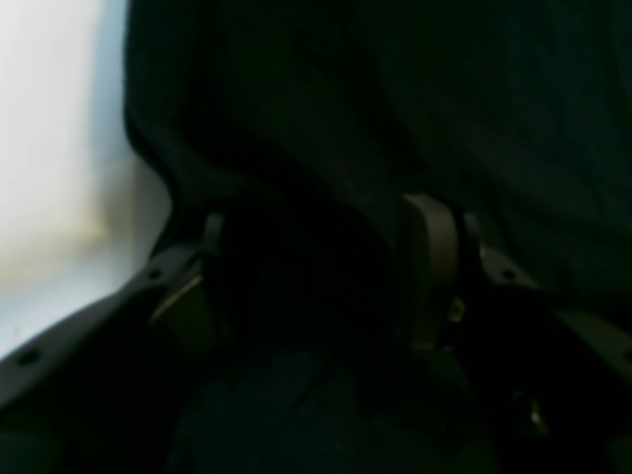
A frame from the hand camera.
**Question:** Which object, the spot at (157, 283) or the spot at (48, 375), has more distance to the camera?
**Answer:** The spot at (157, 283)

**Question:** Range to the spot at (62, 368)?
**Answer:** 5.8 centimetres

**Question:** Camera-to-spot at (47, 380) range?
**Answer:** 5.6 centimetres

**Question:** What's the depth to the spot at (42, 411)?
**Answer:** 5.5 centimetres

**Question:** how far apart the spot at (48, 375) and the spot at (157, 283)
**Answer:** 2.7 centimetres

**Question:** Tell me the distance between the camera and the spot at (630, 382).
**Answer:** 5.0 centimetres

